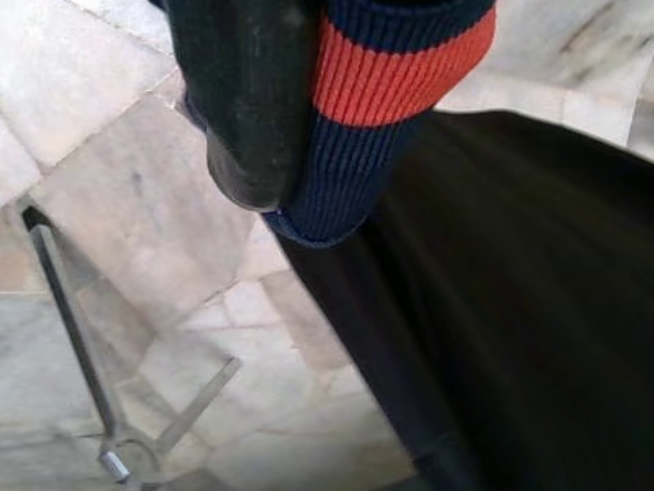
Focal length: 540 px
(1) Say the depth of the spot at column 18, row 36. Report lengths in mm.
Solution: Depth: 636 millimetres.
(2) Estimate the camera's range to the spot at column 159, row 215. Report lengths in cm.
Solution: The depth is 80.3 centimetres.
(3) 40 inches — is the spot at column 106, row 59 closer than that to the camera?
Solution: yes
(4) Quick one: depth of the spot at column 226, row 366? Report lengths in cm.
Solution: Estimated at 94.6 centimetres.
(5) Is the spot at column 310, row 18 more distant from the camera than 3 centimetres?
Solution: yes
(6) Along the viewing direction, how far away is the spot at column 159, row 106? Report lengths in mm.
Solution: Looks like 717 millimetres.
